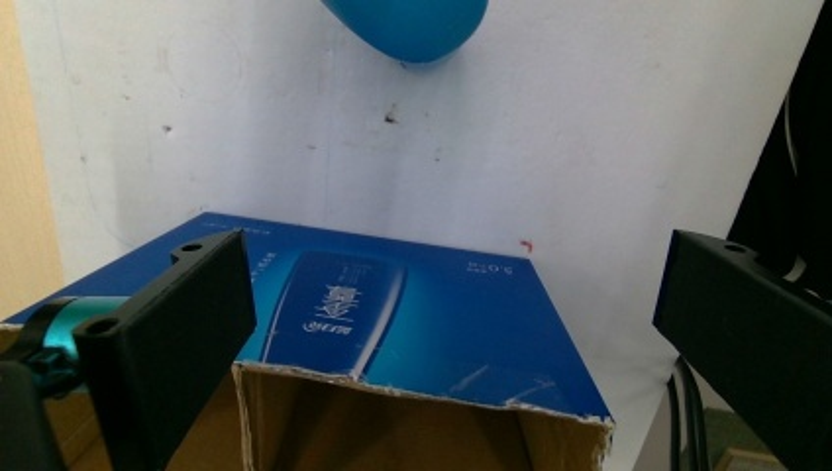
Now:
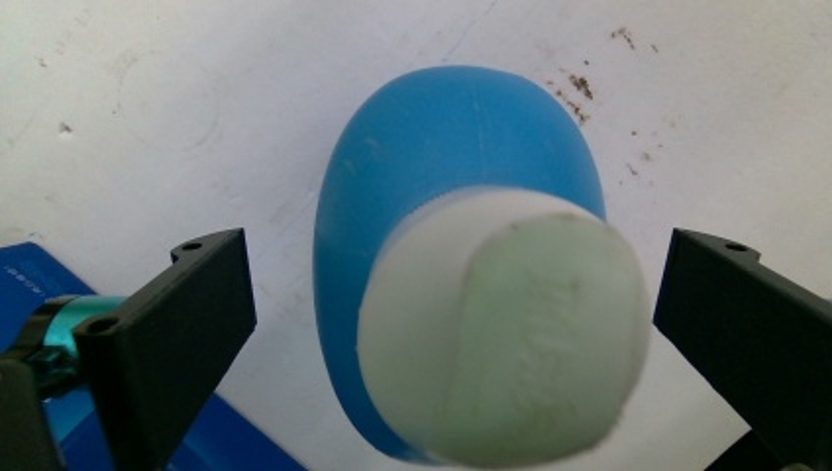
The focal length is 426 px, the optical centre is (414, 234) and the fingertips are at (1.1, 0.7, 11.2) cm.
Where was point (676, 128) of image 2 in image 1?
out of view
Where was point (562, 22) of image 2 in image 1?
out of view
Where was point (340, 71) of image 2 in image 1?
out of view
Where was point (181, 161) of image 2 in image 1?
[240, 96]
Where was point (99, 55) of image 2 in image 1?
[146, 66]
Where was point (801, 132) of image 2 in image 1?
out of view
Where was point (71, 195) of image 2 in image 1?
[201, 168]
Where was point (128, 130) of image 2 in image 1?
[197, 101]
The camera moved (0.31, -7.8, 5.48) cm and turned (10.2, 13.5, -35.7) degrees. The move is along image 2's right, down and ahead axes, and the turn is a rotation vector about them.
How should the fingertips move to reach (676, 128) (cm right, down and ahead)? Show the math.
Same point in image 1: out of view, so can't triangulate
Depth ≈ 23.0 cm
Right of the camera ≈ 14.3 cm
Down from the camera ≈ -5.8 cm
Offset = (right, down, depth) - fingertips = (14.3, -5.8, 23.0) - (1.1, 0.7, 11.2) = (13.2, -6.5, 11.8) cm
Between the fingers? no
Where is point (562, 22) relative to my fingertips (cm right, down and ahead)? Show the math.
Same point in image 1: out of view, so can't triangulate
Depth ≈ 21.8 cm
Right of the camera = (x - centre x) * depth / focal length = (562 - 414) * 21.8 / 426 = 7.6 cm
Down from the camera = (y - centre y) * depth / focal length = (22 - 234) * 21.8 / 426 = -10.8 cm
Offset = (right, down, depth) - fingertips = (7.6, -10.8, 21.8) - (1.1, 0.7, 11.2) = (6.5, -11.5, 10.6) cm
Between the fingers? no
